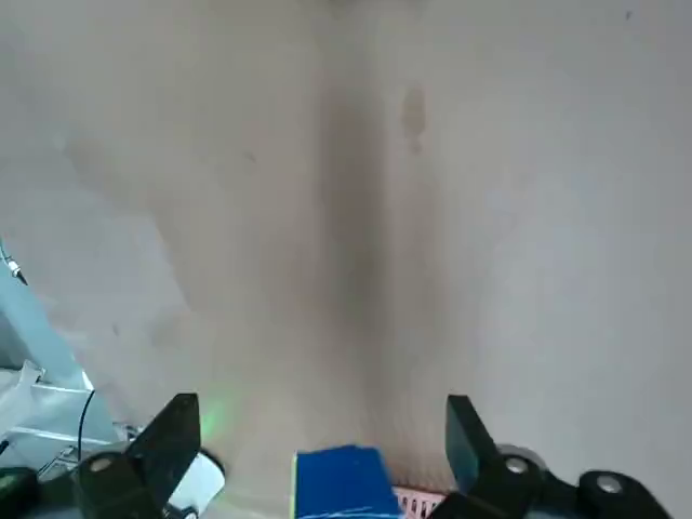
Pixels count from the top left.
Operator: please estimate depth for the spot at (585,281)
No need to be exact.
Robot: 474 millimeters
Operator: Looking at this photo, what's the depth of the spot at (68,148)? No need to be exact.
Robot: 580 millimeters
Operator: What's the depth of the spot at (500,24) in this frame? No need to be exact.
Robot: 375 millimeters
